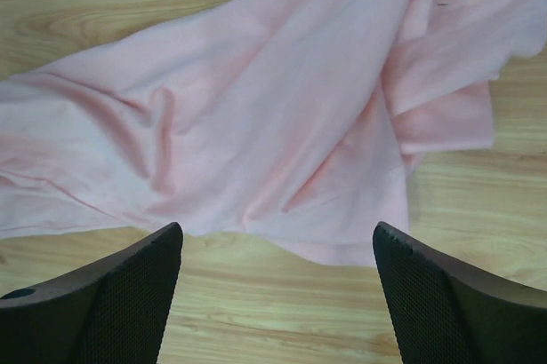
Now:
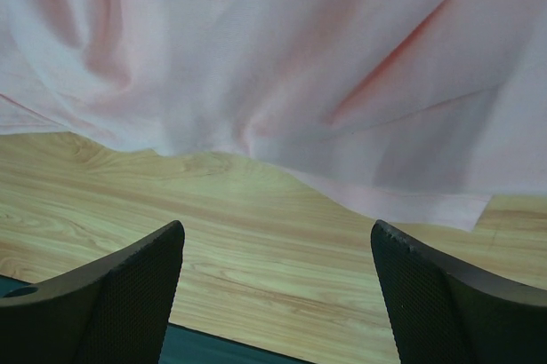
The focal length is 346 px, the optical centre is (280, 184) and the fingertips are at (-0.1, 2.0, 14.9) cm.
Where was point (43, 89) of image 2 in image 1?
[121, 201]
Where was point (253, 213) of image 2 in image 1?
[250, 271]
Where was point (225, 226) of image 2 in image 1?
[232, 282]
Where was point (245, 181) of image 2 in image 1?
[244, 250]
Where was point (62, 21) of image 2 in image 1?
[139, 164]
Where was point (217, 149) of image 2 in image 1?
[227, 230]
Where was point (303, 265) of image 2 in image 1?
[287, 306]
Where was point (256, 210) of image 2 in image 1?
[253, 269]
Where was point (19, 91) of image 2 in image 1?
[103, 203]
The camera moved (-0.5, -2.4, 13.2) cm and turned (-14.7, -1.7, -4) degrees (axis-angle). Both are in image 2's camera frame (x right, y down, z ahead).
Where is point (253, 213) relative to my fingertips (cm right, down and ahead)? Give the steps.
Same point in image 1: (250, 271)
Lens distortion: small
Corrected for the turn = (250, 271) rotated by (14.7, 1.7, 4) degrees = (258, 179)
Shift in y = 179 - 213 = -34 px
Pixels from centre = 179 - 184 = -5 px
Depth = (focal length × move down - pixels from centre × move ahead) / shift = (346 × (-2.4) - (-5) × 13.2) / (-34) = (-830.4 - (-66)) / (-34) = -764.4 / (-34) = 22.5 cm
Right of the camera = (x - centre x) × depth / focal length = (253 - 280) × 22.5 / 346 = -1.8 cm
Down from the camera = (y - centre y) × depth / focal length = (213 - 184) × 22.5 / 346 = 1.9 cm
From the fingertips = (right, down, depth) - fingertips = (-1.8, 1.9, 22.5) - (-0.1, 2.0, 14.9) = (-1.7, -0.1, 7.6) cm
Between the fingers? no
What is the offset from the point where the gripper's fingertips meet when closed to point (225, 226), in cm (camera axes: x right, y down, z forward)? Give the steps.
Same point in image 1: (232, 282)
Lens distortion: small
Corrected for the turn = (232, 282) rotated by (14.7, 1.7, 4) degrees = (241, 188)
Shift in y = 188 - 226 = -38 px
Pixels from centre = 188 - 184 = 4 px
Depth = (focal length × move down - pixels from centre × move ahead) / shift = (346 × (-2.4) - 4 × 13.2) / (-38) = (-830.4 - 52.8) / (-38) = -883.2 / (-38) = 23.2 cm
Right of the camera = (x - centre x) × depth / focal length = (225 - 280) × 23.2 / 346 = -3.7 cm
Down from the camera = (y - centre y) × depth / focal length = (226 - 184) × 23.2 / 346 = 2.8 cm
From the fingertips = (right, down, depth) - fingertips = (-3.7, 2.8, 23.2) - (-0.1, 2.0, 14.9) = (-3.6, 0.8, 8.3) cm
Between the fingers? no
